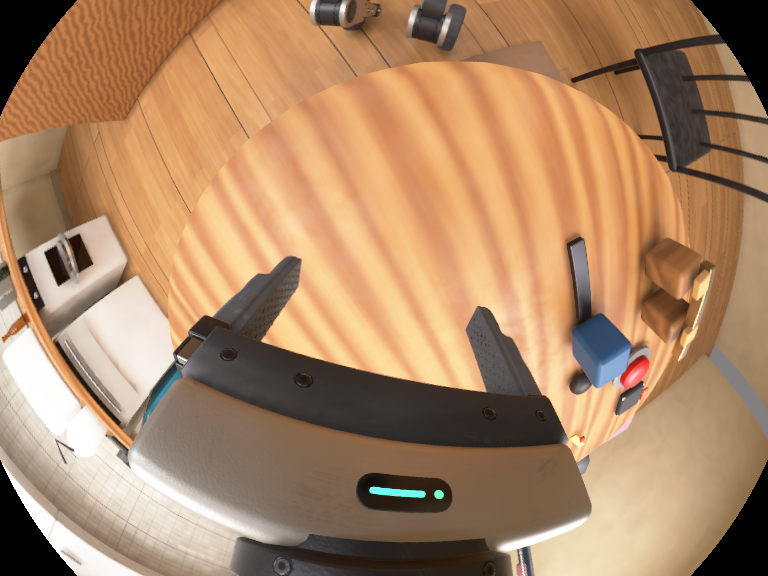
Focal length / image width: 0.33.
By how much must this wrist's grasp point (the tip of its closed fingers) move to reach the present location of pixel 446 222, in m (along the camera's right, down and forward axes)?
(0.059, -0.070, 0.089)

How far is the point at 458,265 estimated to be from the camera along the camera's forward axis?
0.262 m

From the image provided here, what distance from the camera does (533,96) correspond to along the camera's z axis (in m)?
0.171

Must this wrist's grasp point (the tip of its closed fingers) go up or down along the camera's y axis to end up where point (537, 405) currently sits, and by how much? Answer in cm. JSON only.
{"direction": "down", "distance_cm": 3.3}

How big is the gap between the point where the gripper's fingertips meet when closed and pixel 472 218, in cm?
14.2

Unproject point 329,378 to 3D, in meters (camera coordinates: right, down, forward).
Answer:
(-0.013, 0.022, 0.059)

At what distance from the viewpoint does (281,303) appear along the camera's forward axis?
0.123m

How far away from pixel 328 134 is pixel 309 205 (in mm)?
74

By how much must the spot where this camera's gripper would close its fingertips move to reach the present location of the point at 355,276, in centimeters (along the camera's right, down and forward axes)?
(-3.4, -1.8, 12.2)

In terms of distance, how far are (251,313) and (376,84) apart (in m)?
0.225

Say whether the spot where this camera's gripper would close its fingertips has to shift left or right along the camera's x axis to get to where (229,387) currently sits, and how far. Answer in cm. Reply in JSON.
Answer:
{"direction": "left", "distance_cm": 3.8}

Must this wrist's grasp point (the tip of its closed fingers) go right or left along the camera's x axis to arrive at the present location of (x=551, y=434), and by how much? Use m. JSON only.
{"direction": "right", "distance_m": 0.047}

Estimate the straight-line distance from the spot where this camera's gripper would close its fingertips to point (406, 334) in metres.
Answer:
0.165

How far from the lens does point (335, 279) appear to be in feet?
0.911

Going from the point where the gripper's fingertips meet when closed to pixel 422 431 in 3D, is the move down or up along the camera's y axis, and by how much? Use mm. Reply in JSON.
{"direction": "down", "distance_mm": 28}

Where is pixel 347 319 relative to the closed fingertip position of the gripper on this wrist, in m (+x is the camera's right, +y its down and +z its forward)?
(-0.047, 0.033, 0.149)

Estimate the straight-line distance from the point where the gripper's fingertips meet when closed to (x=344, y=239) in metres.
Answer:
0.125

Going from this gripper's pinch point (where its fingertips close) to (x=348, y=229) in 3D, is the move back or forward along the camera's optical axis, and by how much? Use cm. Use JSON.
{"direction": "forward", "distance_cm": 9.8}

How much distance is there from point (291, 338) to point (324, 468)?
30.8 centimetres

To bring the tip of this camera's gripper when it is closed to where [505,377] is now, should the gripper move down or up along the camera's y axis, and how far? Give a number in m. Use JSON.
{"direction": "down", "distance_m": 0.035}
